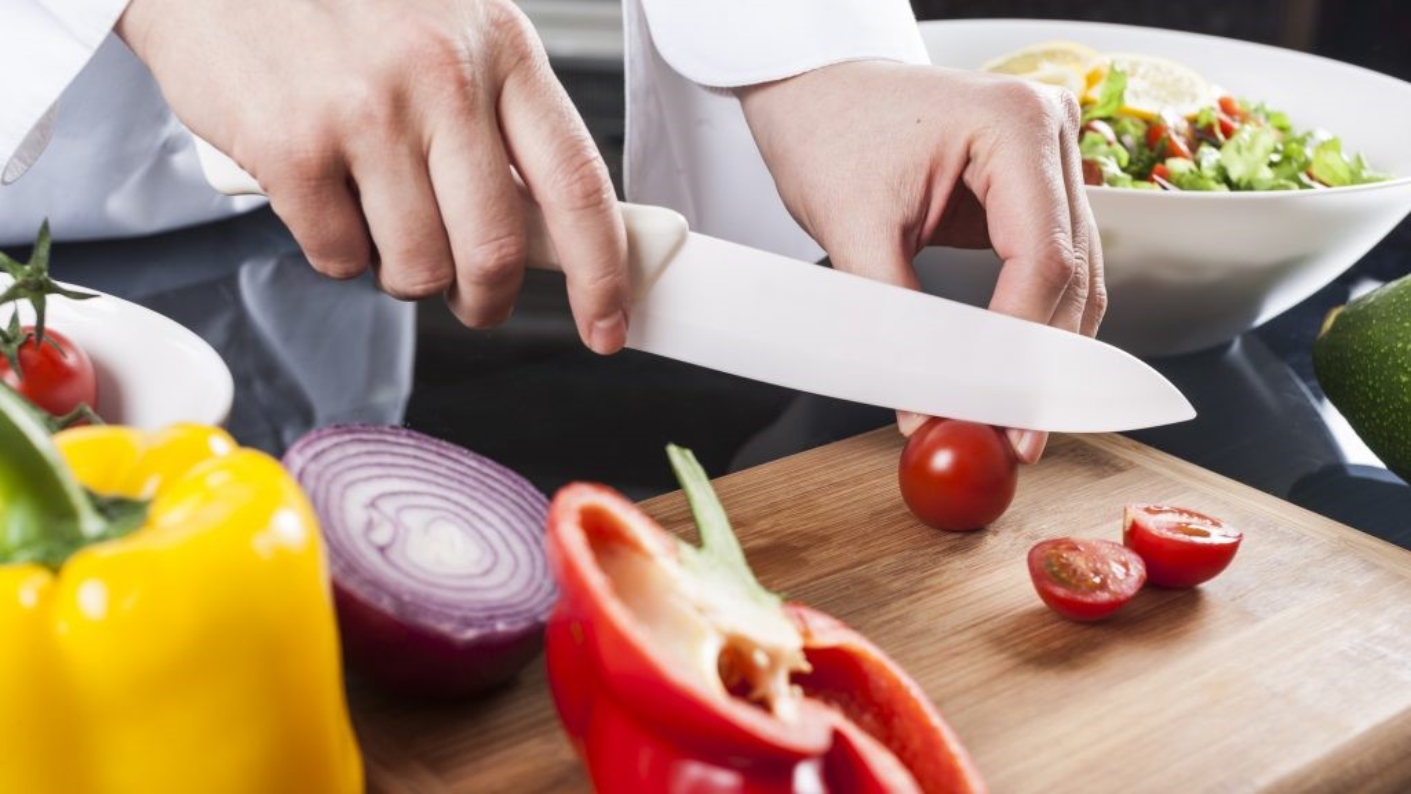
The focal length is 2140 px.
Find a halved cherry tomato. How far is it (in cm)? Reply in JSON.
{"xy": [1178, 545], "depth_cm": 55.8}
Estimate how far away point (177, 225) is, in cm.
80.5
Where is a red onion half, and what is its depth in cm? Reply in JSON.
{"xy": [427, 558], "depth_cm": 49.4}
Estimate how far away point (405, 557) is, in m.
0.492
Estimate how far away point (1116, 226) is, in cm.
66.8
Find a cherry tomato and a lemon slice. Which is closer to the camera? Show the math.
Cherry tomato: pixel (958, 473), depth ≈ 57.3 cm
Lemon slice: pixel (1158, 87), depth ≈ 80.4 cm
Compare the depths: 57.3 < 80.4
Closer: cherry tomato
